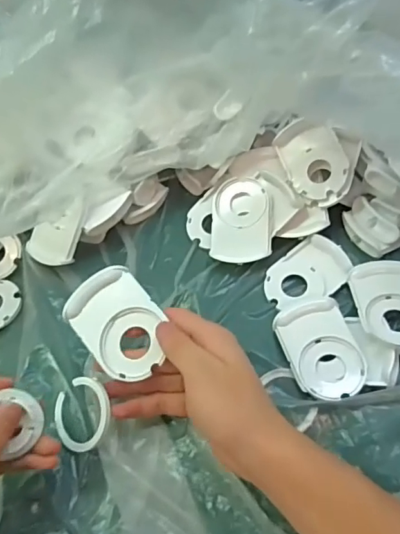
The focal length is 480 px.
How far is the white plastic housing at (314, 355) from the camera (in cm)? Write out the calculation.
Opposite edges: (301, 303), (342, 397)
Real size ≈ 8.2 cm
Size in the image = √((342 - 301)² + (397 - 303)²) = 103 px
Depth = focal length × real size / size in the image = 480 × 8.2 / 103 = 38.2 cm
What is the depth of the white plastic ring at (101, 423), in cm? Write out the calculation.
Opposite edges: (82, 376), (82, 453)
Real size ≈ 5.6 cm
Size in the image = 453 - 376 = 77 px
Depth = focal length × real size / size in the image = 480 × 5.6 / 77 = 34.9 cm
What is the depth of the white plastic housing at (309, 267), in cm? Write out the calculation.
Opposite edges: (270, 301), (338, 245)
Real size ≈ 7.9 cm
Size in the image = √((338 - 270)² + (301 - 245)²) = 88 px
Depth = focal length × real size / size in the image = 480 × 7.9 / 88 = 43.1 cm
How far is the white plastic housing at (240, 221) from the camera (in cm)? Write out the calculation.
Opposite edges: (240, 179), (240, 264)
Real size ≈ 8.2 cm
Size in the image = 264 - 179 = 85 px
Depth = focal length × real size / size in the image = 480 × 8.2 / 85 = 46.3 cm
